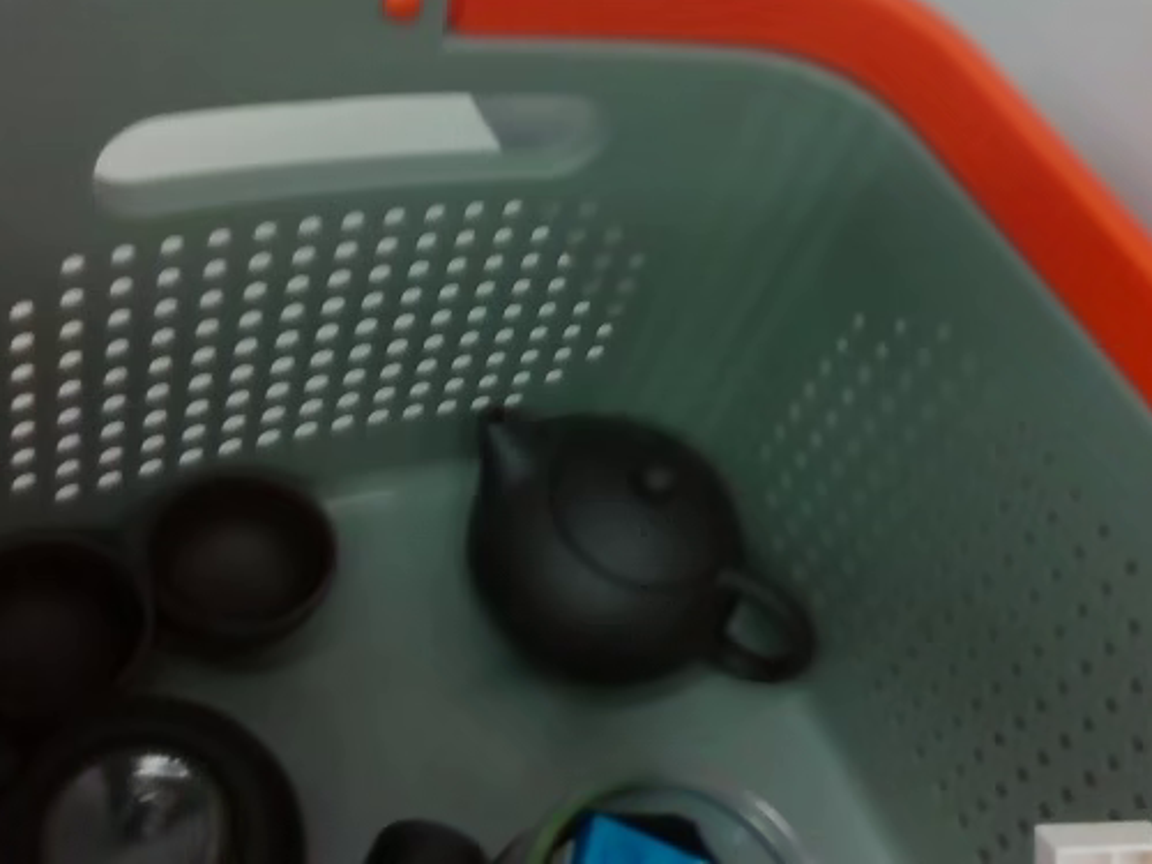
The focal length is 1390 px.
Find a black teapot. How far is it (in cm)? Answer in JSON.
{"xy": [604, 531], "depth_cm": 38.1}
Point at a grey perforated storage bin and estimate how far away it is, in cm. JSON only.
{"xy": [738, 254], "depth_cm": 38.7}
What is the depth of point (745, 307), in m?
0.399
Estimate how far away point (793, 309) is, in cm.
39.1
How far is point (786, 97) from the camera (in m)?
0.351
